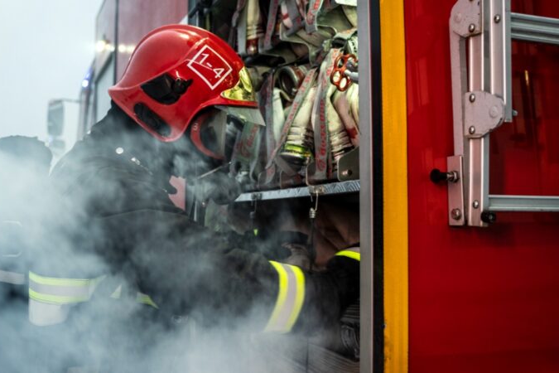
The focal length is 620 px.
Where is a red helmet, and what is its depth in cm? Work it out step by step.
Pixel: (183, 82)
Edge pixels: (108, 90), (251, 84)
Size in pixels = sqrt((251 - 108)^2 + (90 - 84)^2) = 143 px
Real size ≈ 33.8 cm
Distance from the camera = focal length * real size / size in pixels = 620 * 33.8 / 143 = 146.5 cm
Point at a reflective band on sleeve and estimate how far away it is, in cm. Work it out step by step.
Pixel: (61, 288)
Edge pixels: (29, 289), (95, 288)
Size in pixels = sqrt((95 - 29)^2 + (289 - 288)^2) = 66 px
Real size ≈ 13.2 cm
Distance from the camera = focal length * real size / size in pixels = 620 * 13.2 / 66 = 124.0 cm
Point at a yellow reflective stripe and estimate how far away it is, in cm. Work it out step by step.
Pixel: (286, 297)
Edge pixels: (281, 331), (292, 265)
Size in pixels = sqrt((292 - 281)^2 + (331 - 265)^2) = 67 px
Real size ≈ 13.0 cm
Distance from the camera = focal length * real size / size in pixels = 620 * 13.0 / 67 = 120.3 cm
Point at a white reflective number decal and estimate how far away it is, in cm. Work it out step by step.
Pixel: (209, 66)
Edge pixels: (195, 54), (224, 79)
Size in pixels = sqrt((224 - 195)^2 + (79 - 54)^2) = 38 px
Real size ≈ 8.9 cm
Distance from the camera = focal length * real size / size in pixels = 620 * 8.9 / 38 = 145.2 cm
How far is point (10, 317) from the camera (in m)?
1.347
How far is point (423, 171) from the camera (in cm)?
103.0
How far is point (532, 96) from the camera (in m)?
1.101
